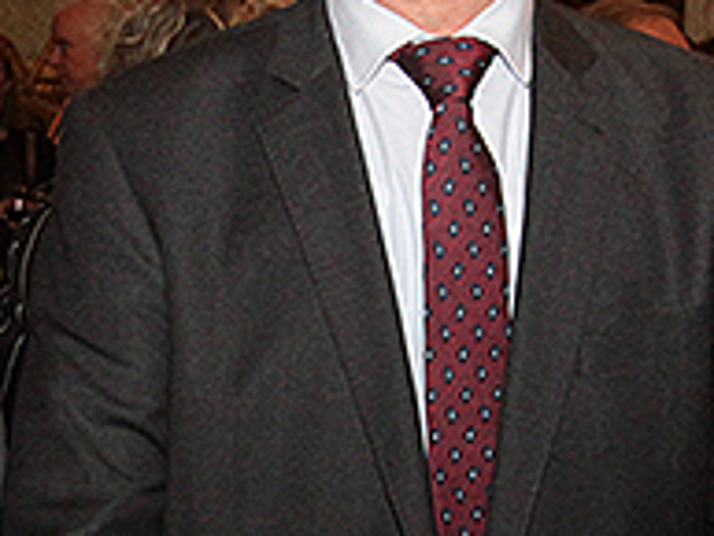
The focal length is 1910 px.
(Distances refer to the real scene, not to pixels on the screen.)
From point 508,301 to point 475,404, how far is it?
0.10 m

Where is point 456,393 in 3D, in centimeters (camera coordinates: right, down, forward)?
(9, 11, 173)

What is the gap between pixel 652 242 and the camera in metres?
1.76

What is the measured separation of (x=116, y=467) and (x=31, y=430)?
9 centimetres

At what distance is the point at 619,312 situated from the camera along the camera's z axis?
1743mm

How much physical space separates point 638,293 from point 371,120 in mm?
289

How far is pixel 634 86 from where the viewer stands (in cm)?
180

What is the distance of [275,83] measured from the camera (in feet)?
5.81

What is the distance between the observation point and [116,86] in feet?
5.90

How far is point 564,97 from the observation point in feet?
5.82

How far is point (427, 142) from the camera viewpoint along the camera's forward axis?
1.75m

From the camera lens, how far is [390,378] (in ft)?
5.57

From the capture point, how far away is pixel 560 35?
181cm

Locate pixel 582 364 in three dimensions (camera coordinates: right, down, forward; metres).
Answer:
(0.20, 0.08, 1.73)

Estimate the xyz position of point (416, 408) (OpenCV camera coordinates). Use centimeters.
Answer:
(5, 12, 170)
